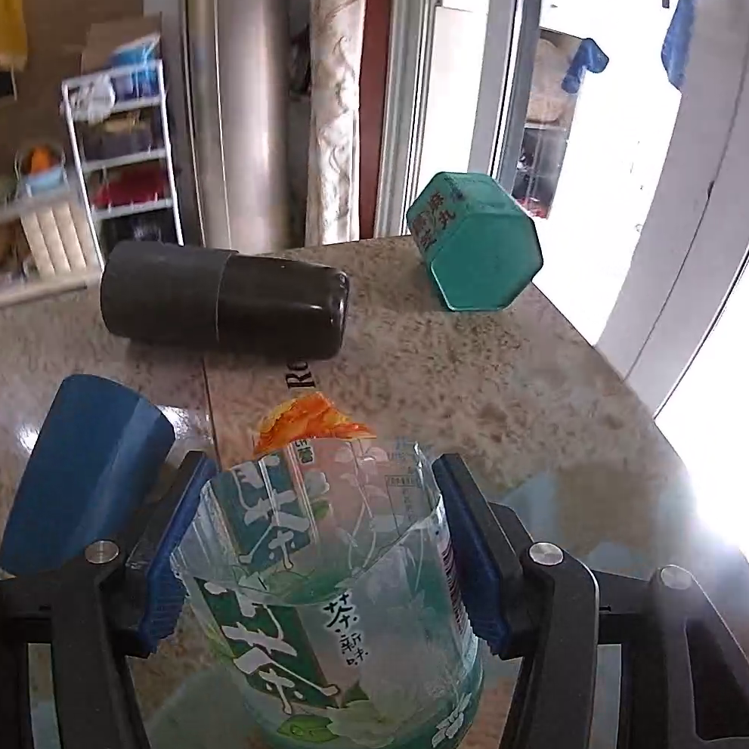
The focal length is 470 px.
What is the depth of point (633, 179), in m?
1.787
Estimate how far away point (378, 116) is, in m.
1.405
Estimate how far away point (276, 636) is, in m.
0.068
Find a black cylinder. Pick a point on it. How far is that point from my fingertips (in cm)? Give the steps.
Where the fingertips would meet: pixel (329, 465), depth ≈ 13.1 cm
Black cylinder: pixel (161, 294), depth ≈ 30.4 cm
Ahead = object depth - fingertip depth = 30.4 - 13.1 = 17.3 cm
Right of the fingertips ≈ -11.6 cm
Down from the fingertips ≈ -6.9 cm
Straight-line distance = √(ahead² + right² + down²) = √(17.3² + (-11.6)² + (-6.9)²) = 21.9 cm
